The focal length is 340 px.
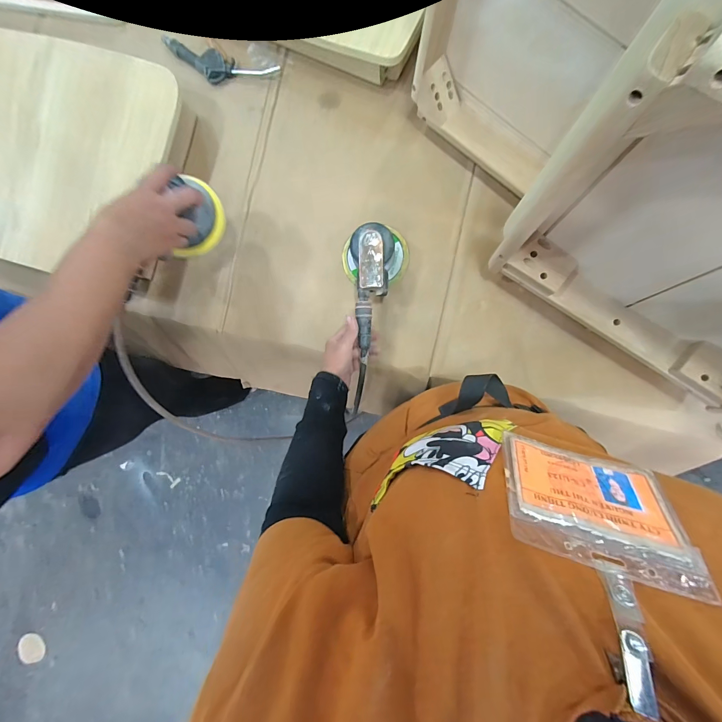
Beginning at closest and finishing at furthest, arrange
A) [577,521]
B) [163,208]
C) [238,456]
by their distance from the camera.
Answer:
[577,521] → [163,208] → [238,456]

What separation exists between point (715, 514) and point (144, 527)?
176.8 centimetres

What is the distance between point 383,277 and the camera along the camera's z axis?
52.2 centimetres

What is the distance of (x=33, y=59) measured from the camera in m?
0.594

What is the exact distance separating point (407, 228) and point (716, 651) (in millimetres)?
583

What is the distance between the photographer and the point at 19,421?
28.8 centimetres

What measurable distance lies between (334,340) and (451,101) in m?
0.436

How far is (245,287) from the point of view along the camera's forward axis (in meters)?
0.623

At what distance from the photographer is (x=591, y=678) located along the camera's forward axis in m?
0.141

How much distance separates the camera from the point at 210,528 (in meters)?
1.385

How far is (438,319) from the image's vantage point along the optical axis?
0.589 m

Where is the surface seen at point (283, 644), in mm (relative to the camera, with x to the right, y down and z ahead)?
(-38, 136, 162)

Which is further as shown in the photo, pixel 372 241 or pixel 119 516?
pixel 119 516

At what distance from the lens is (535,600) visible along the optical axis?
0.164m

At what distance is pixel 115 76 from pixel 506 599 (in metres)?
0.883

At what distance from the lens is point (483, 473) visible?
0.212 m

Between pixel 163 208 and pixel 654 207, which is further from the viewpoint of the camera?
pixel 163 208

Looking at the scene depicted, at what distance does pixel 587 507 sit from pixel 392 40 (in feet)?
2.213

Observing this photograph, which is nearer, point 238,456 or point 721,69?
point 721,69

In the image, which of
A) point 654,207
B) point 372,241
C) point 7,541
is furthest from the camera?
point 7,541

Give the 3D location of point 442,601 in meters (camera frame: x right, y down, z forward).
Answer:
(0.040, 0.118, 0.164)

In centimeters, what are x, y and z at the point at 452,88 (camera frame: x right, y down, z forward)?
(14.9, -44.1, 54.3)

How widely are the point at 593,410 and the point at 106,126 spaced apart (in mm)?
959
